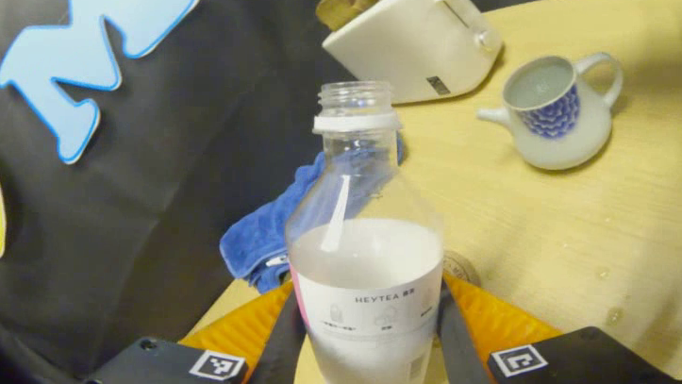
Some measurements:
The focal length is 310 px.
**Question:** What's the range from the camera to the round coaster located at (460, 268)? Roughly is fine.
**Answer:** 8 inches

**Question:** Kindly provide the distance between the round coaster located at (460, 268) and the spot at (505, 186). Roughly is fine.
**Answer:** 3 inches

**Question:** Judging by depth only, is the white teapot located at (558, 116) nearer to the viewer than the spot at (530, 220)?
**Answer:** Yes

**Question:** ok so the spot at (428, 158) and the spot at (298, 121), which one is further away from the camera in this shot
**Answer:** The spot at (298, 121)

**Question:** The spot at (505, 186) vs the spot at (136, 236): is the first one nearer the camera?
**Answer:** Yes

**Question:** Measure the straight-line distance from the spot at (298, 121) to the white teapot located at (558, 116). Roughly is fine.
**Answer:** 14 inches

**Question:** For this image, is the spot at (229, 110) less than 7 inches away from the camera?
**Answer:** No

